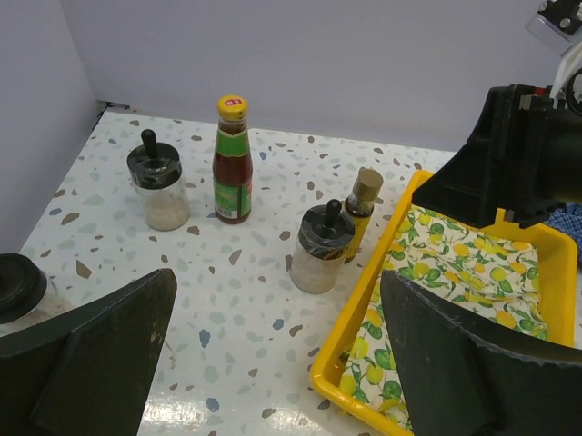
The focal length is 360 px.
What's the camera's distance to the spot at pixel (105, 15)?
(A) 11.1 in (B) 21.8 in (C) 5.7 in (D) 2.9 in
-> B
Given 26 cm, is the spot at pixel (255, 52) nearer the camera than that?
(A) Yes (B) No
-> B
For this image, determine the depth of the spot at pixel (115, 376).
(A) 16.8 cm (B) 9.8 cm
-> B
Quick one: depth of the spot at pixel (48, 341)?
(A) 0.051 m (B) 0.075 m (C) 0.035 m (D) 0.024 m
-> B
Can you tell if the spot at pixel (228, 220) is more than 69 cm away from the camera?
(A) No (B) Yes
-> A
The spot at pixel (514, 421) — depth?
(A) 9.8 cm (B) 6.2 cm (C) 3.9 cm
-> B
